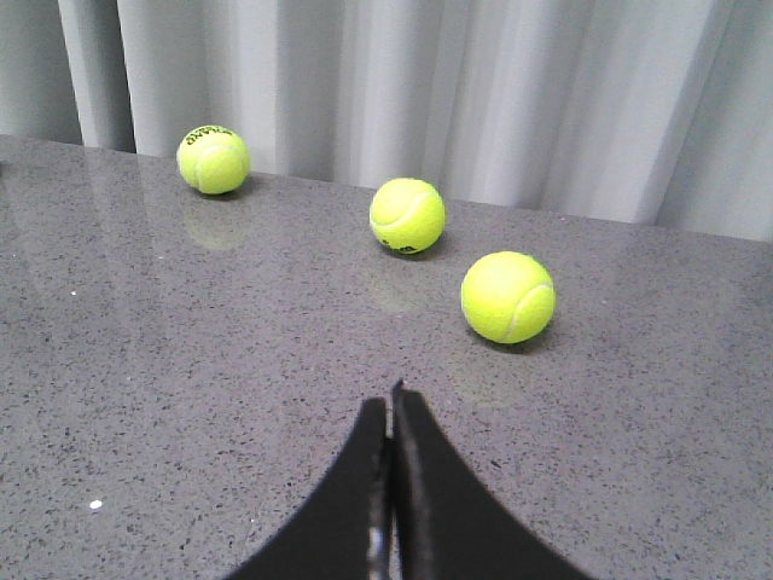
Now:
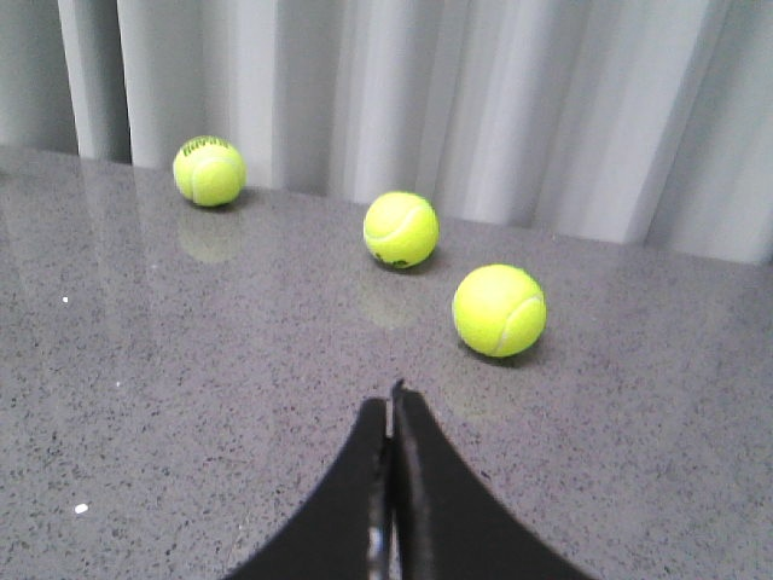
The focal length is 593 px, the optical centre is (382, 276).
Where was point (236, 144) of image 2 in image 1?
[240, 132]
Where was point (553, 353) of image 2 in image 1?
[563, 338]
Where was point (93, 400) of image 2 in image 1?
[104, 395]
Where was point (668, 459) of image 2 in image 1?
[679, 445]
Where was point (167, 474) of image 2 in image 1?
[179, 468]
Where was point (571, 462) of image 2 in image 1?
[581, 449]
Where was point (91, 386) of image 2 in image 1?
[101, 380]
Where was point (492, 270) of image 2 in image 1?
[500, 257]
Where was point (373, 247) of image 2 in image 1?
[380, 233]
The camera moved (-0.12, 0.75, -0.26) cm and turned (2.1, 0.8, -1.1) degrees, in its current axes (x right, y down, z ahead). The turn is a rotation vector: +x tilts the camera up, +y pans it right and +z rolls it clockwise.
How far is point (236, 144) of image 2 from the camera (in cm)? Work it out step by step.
Same point in image 1: (240, 132)
Lens distortion: small
Without the rotation = (240, 132) rotated by (-2.1, -0.8, 1.1) degrees = (235, 152)
Parallax in y = 152 - 144 = 8 px, too small to triangulate
Estimated depth ~ 66.3 cm
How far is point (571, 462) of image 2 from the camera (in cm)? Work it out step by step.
Same point in image 1: (581, 449)
Lens distortion: small
Without the rotation = (581, 449) rotated by (-2.1, -0.8, 1.1) degrees = (570, 476)
Parallax in y = 476 - 462 = 14 px
Pixels from centre = 476 - 276 = 200 px
Depth = (focal length * move down - pixels from centre * move ahead) / parallax = (593 * 0.75 - 200 * (-0.26)) / 14 = (444.75 - (-52)) / 14 = 496.75 / 14 = 35.5 cm
